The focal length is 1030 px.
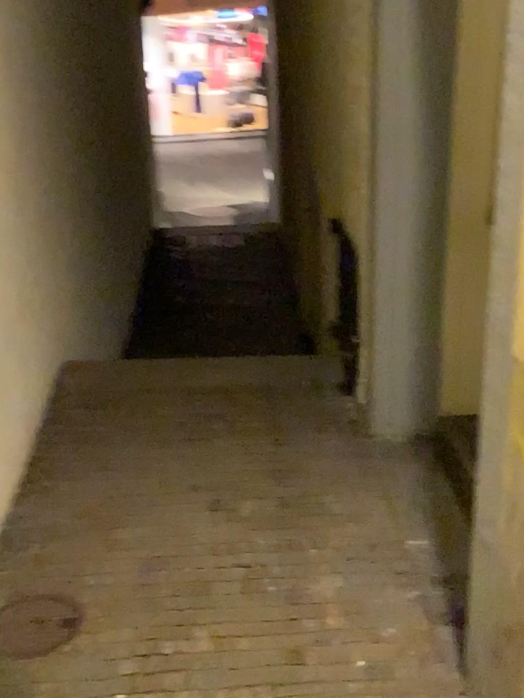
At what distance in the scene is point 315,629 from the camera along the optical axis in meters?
3.02

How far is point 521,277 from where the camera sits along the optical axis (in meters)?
2.17

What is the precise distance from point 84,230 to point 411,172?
1.85 metres

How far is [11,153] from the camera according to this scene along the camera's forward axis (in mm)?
3758

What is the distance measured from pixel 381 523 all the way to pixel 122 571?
89cm

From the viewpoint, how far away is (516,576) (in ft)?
7.38

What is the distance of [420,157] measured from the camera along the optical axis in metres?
3.69

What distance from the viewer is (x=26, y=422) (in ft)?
12.8

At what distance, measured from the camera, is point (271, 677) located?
9.29 ft

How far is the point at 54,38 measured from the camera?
4.55 meters

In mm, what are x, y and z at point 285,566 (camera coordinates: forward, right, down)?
(3318, 78, 704)

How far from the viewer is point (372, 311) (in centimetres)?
407

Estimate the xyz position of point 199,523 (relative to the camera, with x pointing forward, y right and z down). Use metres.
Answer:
(3.58, -0.22, 0.61)

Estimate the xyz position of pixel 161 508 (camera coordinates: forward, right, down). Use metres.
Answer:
(3.67, -0.36, 0.57)
